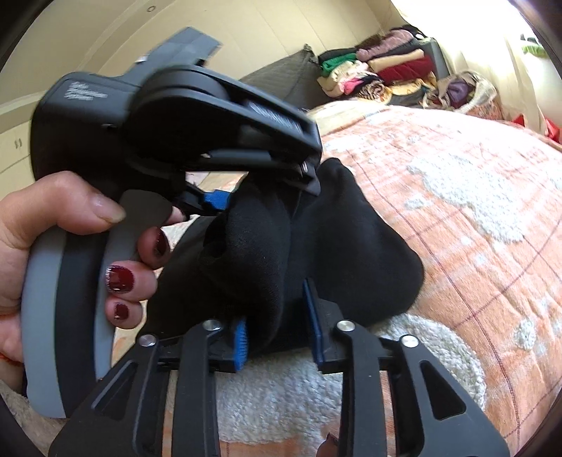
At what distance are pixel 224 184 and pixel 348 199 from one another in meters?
0.626

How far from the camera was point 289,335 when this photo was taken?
11.2cm

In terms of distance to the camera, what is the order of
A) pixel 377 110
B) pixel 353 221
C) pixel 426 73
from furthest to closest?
pixel 426 73, pixel 377 110, pixel 353 221

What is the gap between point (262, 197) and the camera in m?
0.109

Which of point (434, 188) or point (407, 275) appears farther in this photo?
point (434, 188)

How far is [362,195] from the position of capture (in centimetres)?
17.7

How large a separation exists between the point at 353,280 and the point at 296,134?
0.273 feet

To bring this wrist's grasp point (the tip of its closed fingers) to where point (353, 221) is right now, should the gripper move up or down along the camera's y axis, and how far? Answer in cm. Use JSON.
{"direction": "up", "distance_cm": 4.3}

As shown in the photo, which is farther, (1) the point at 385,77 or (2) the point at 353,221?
(1) the point at 385,77

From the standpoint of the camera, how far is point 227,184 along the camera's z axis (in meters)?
0.662

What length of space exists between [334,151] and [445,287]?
370 mm

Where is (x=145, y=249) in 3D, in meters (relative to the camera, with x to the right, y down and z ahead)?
(-0.054, 0.008, 0.075)

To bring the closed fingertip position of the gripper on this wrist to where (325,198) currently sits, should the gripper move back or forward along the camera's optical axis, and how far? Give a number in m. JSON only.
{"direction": "forward", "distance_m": 0.064}

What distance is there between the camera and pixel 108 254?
64 mm

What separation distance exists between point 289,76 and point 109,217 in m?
2.107

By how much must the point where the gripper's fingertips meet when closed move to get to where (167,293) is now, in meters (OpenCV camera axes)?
(-0.083, 0.010, 0.008)

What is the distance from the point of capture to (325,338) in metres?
0.071

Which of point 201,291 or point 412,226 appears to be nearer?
point 201,291

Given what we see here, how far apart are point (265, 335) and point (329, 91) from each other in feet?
6.409

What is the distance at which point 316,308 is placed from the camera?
89mm

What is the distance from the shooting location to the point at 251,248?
8.9 centimetres

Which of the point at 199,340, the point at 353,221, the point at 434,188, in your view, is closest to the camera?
the point at 199,340

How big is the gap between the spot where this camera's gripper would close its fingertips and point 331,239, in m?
0.048

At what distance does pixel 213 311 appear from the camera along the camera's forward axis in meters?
0.117

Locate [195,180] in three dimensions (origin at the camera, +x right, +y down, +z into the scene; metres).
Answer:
(-0.467, -0.281, 1.119)

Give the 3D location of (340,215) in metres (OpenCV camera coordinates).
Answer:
(0.046, -0.011, 0.157)

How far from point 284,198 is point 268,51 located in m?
2.373
